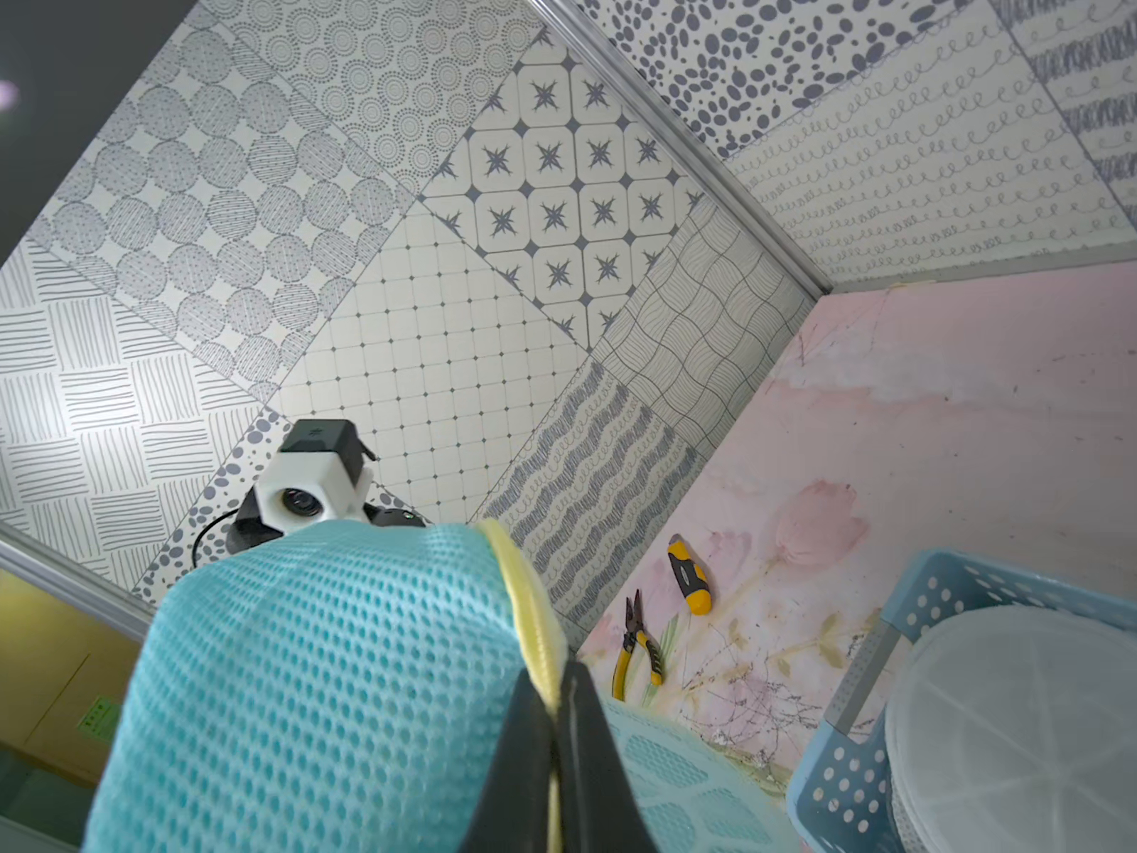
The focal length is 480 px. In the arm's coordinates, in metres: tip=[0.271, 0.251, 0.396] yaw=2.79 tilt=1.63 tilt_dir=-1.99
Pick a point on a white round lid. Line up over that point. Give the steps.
White round lid: at (1054, 738)
Spot straight below the gripper: (550, 689)
Gap right in the picture ≈ 0.062 m
Gap up in the picture ≈ 0.129 m (as if seen from straight overhead; perspective puts the point's pixel below the landing spot)
Picture right, in the arm's axes = (cos(yaw), sin(yaw)) = (cos(2.79), sin(2.79)) = (-0.939, 0.344)
Picture up, in the arm's axes = (-sin(yaw), cos(yaw)) = (-0.344, -0.939)
Move = gap right * picture right + gap up * picture up = 0.062 * (-0.939, 0.344) + 0.129 * (-0.344, -0.939) = (-0.103, -0.100) m
Target = tip + move = (0.271, 0.251) + (-0.103, -0.100) = (0.168, 0.151) m
Distance to move = sqrt((-0.103)^2 + (-0.100)^2) = 0.144 m
Lined up before the move (within 0.02 m)? 0.144 >= 0.02, so no
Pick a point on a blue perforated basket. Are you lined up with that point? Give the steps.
Blue perforated basket: at (854, 774)
Spot straight below the gripper: (550, 689)
Gap right in the picture ≈ -0.050 m (as if seen from straight overhead; perspective puts the point's pixel right of the landing spot)
Gap up in the picture ≈ 0.163 m (as if seen from straight overhead; perspective puts the point's pixel below the landing spot)
Picture right, in the arm's axes = (cos(yaw), sin(yaw)) = (cos(2.79), sin(2.79)) = (-0.939, 0.344)
Picture up, in the arm's axes = (-sin(yaw), cos(yaw)) = (-0.344, -0.939)
Move = gap right * picture right + gap up * picture up = -0.050 * (-0.939, 0.344) + 0.163 * (-0.344, -0.939) = (-0.009, -0.170) m
Target = tip + move = (0.271, 0.251) + (-0.009, -0.170) = (0.262, 0.081) m
Distance to move = sqrt((-0.009)^2 + (-0.170)^2) = 0.170 m
Lined up (within 0.02 m)? 0.170 >= 0.02, so no
